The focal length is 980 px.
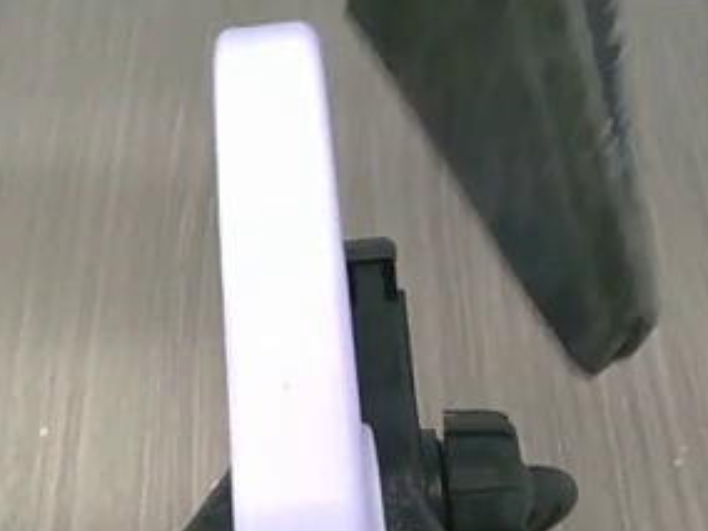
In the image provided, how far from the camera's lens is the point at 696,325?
43.1cm

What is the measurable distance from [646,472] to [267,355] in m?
0.33

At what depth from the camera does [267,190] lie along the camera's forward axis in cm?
9.7

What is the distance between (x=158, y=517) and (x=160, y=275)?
11.3cm

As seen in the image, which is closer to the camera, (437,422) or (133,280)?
(437,422)

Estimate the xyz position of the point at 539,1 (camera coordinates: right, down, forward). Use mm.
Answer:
(19, -27, 103)

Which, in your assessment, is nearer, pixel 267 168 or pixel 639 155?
pixel 267 168

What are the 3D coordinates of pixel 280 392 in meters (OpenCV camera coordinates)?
(-0.007, 0.011, 0.087)

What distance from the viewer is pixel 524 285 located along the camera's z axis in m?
0.12

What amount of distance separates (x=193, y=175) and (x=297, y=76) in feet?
1.20

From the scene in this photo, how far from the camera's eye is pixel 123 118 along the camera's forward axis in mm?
483

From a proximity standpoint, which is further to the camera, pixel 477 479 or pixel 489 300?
pixel 489 300

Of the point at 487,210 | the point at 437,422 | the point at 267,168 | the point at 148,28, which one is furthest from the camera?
the point at 148,28

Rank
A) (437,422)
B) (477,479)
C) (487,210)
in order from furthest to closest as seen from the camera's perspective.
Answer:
(437,422) → (477,479) → (487,210)

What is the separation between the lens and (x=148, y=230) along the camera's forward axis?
0.44 meters

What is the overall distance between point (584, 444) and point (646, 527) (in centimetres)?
4.1

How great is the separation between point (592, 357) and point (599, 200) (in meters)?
0.02

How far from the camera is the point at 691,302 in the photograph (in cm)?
43.8

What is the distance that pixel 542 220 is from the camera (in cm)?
11.5

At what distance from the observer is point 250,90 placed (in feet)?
0.34

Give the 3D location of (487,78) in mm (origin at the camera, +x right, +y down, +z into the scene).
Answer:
(15, -21, 114)

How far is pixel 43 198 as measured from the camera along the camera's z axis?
451mm

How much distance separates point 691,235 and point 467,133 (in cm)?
36.6
